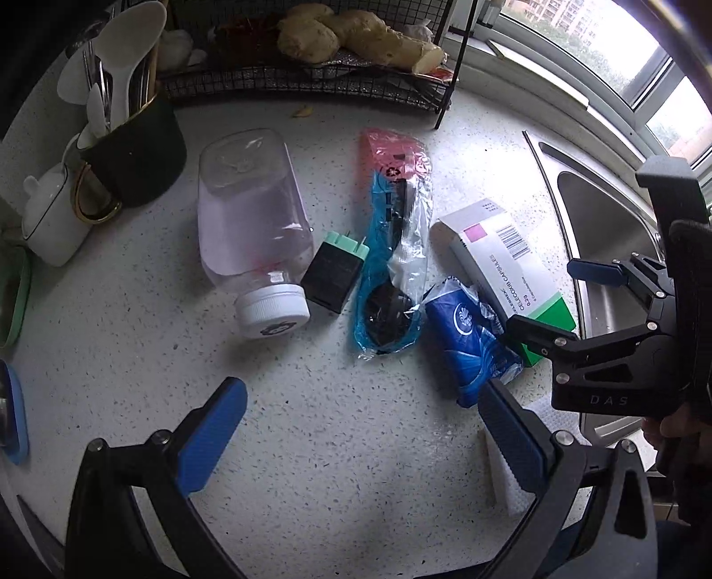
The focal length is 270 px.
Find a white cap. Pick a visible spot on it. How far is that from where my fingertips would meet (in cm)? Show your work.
Where the fingertips would meet: at (358, 369), depth ≈ 13.1 cm
White cap: at (270, 310), depth ≈ 12.1 cm
Ahead = object depth - fingertip depth = 12.1 - 13.1 = -1.0 cm
Right of the fingertips ≈ -4.0 cm
Down from the fingertips ≈ -2.9 cm
Straight-line distance = √(ahead² + right² + down²) = √((-1.0)² + (-4.0)² + (-2.9)²) = 5.0 cm
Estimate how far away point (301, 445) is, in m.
0.142
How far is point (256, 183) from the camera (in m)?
0.141
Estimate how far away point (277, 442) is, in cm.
14.1
